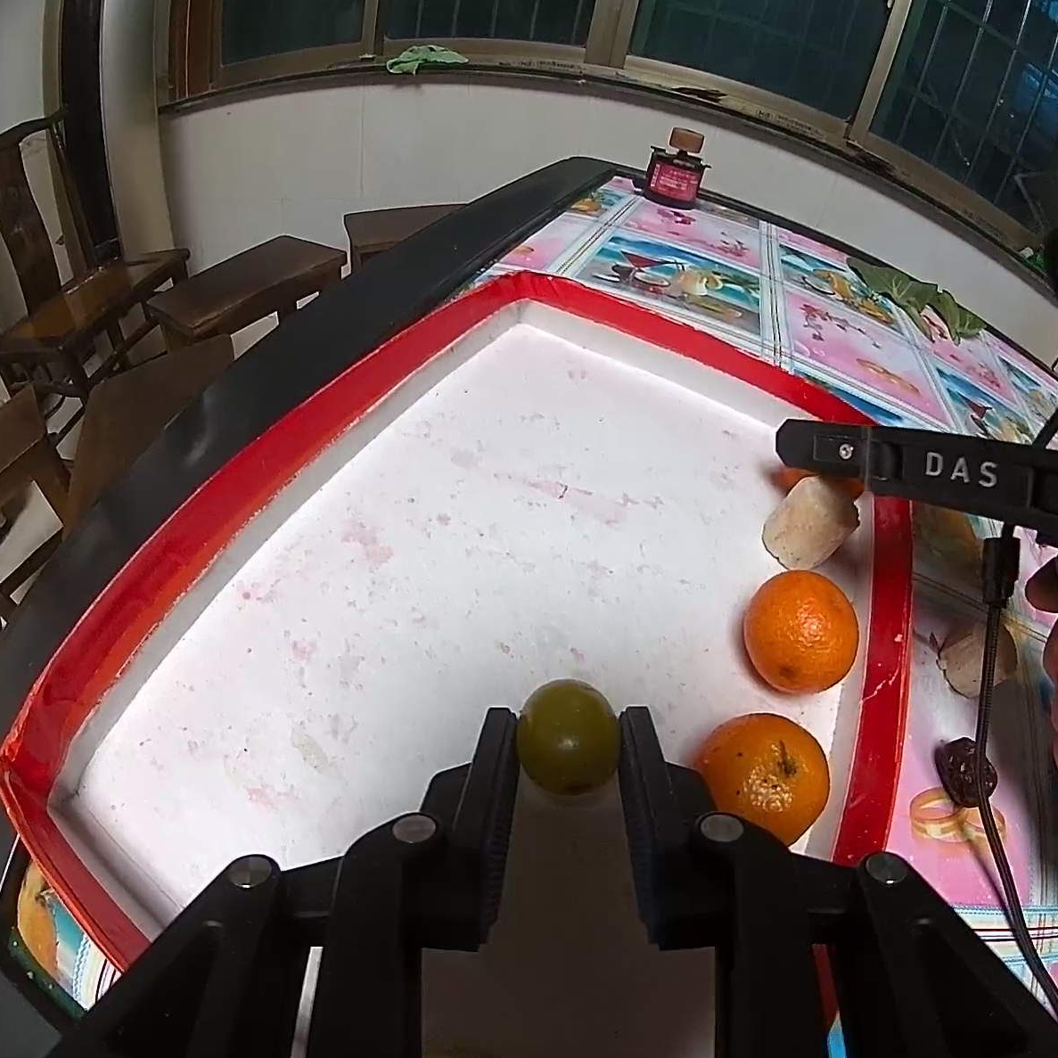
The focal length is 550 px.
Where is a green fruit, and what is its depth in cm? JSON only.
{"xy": [566, 720], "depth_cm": 11.2}
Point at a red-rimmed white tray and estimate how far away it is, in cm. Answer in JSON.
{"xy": [531, 490], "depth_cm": 19.1}
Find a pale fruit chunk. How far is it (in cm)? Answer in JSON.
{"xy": [814, 519], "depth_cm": 17.4}
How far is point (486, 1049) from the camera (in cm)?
9.2
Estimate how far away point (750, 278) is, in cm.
37.3
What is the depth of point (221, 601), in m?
0.147
